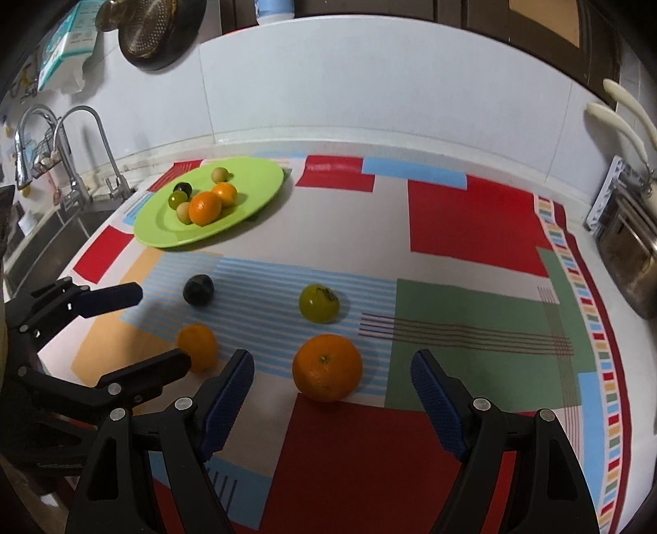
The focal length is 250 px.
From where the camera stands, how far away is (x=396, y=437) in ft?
0.420

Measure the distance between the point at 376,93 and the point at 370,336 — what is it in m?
0.318

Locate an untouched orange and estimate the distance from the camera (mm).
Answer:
(326, 366), 128 mm

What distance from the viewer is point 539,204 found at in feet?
0.932

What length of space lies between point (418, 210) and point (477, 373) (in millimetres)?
196

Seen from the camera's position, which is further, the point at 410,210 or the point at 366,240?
the point at 410,210

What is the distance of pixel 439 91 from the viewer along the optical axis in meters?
0.248

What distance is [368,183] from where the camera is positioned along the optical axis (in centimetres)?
31.8

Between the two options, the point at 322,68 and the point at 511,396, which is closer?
the point at 511,396

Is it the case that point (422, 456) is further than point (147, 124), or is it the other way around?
point (147, 124)

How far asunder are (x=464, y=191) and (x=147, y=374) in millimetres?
386

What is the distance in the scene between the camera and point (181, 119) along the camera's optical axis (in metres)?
0.340

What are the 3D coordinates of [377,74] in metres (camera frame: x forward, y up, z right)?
(0.253, 0.281, 0.061)

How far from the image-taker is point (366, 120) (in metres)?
0.311

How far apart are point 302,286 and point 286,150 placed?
26.5cm

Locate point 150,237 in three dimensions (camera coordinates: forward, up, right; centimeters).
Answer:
(23.7, 5.3, -21.3)

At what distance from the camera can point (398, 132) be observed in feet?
1.031

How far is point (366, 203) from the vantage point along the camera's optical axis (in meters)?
0.286
